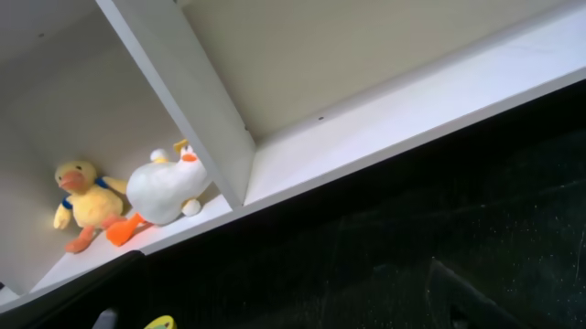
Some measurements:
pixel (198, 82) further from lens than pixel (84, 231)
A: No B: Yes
A
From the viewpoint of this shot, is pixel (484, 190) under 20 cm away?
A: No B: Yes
A
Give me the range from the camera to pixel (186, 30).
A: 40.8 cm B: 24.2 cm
A
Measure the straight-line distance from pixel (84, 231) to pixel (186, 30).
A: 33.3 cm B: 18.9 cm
A
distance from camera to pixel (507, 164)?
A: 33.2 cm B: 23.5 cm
A
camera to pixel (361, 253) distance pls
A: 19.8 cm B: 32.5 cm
B
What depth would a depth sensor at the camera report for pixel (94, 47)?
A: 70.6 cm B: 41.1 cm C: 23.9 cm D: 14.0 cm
B
